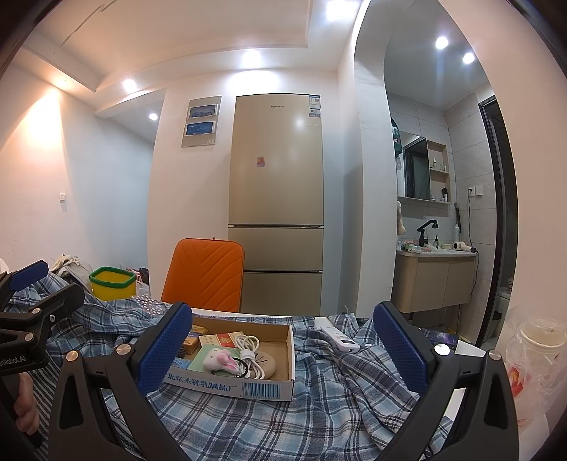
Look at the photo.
Input: Find a crumpled blue plaid cloth. Give the pixel, then the depth in centimetres.
Output: (319,418), 19 cm
